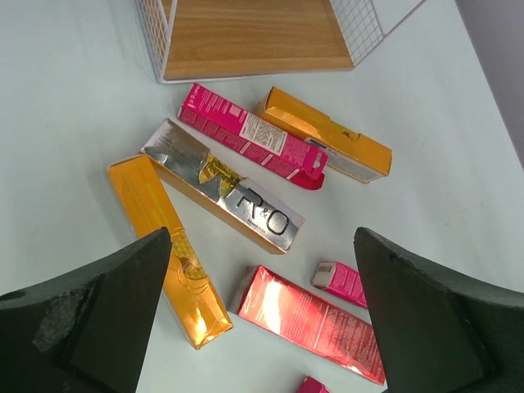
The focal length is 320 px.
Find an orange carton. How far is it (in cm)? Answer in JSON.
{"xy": [355, 155], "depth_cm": 40.8}
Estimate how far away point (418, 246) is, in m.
0.481
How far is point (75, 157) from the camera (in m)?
0.322
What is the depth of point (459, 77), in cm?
61.9
